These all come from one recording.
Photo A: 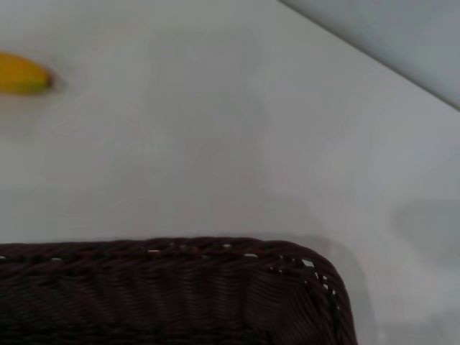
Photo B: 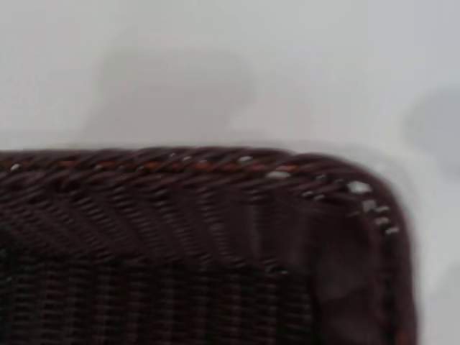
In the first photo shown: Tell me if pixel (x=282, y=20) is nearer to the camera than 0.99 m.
Yes
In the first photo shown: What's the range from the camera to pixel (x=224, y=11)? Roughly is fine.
0.44 m
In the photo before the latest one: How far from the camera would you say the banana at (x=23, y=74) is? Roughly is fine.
0.39 m
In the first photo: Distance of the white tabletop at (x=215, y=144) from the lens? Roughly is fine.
0.38 m
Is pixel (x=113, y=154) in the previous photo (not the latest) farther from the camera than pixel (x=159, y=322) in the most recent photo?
Yes
